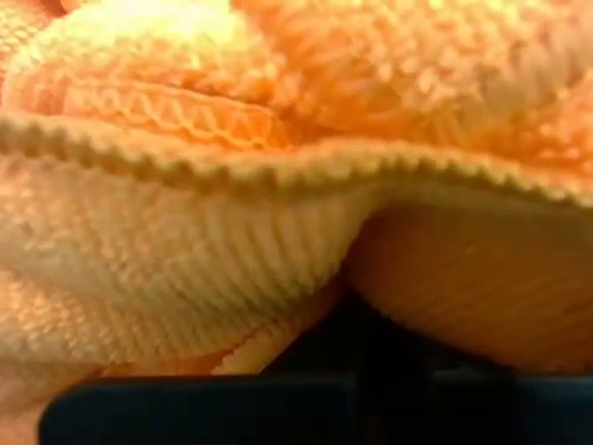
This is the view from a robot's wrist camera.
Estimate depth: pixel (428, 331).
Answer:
6.7 cm from the camera.
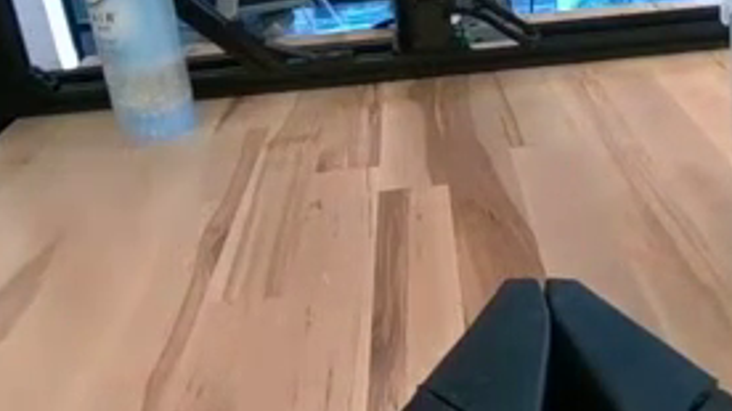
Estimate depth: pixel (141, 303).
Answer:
46.7 cm from the camera.
